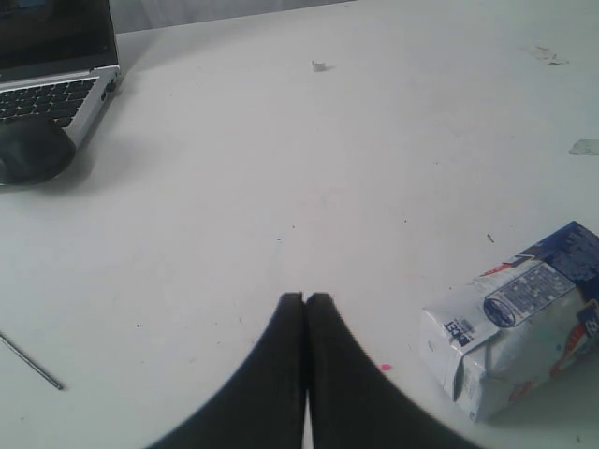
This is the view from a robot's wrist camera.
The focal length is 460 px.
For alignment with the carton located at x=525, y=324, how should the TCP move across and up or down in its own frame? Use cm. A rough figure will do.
The gripper should go 9 centimeters right and 4 centimeters down.
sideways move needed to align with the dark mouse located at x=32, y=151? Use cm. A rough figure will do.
Approximately 23 centimeters left.
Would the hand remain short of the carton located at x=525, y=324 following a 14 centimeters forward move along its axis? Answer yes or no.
No
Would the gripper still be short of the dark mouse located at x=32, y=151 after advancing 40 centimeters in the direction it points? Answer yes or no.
No
